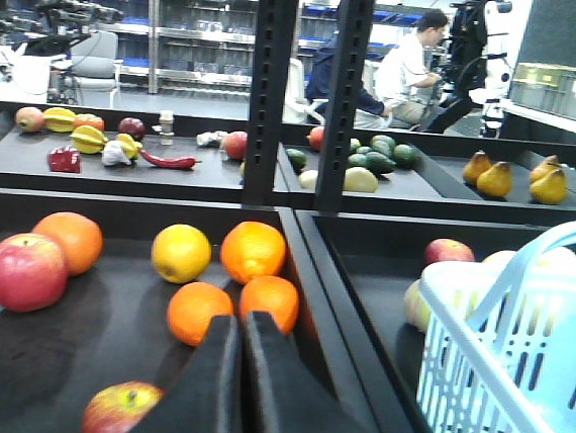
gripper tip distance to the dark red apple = 0.287 m
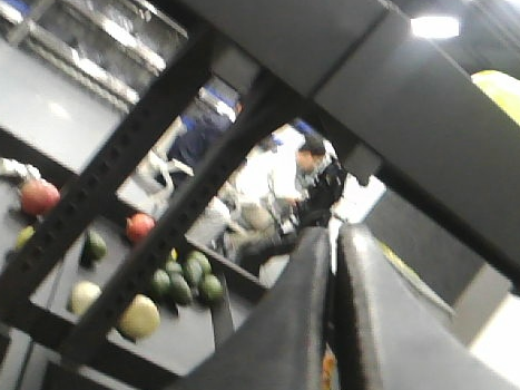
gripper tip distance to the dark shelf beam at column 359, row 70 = 0.327 m
